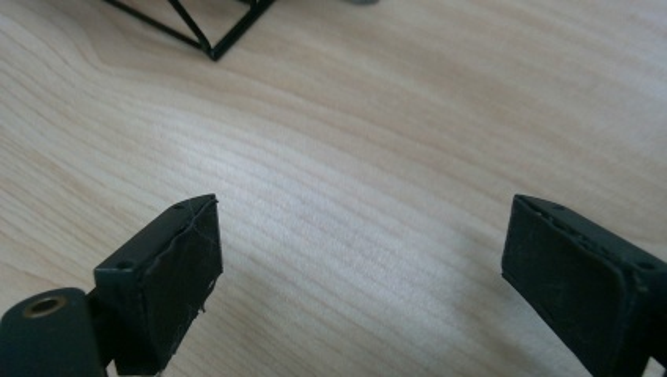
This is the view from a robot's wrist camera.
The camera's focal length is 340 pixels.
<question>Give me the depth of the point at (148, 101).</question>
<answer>That's 146 mm.</answer>
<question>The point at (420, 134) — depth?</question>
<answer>Depth: 131 mm.</answer>
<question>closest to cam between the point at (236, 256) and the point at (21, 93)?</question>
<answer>The closer one is the point at (236, 256).</answer>
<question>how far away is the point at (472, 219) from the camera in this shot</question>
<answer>About 117 mm.</answer>
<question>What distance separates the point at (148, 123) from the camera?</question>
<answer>Around 142 mm.</answer>
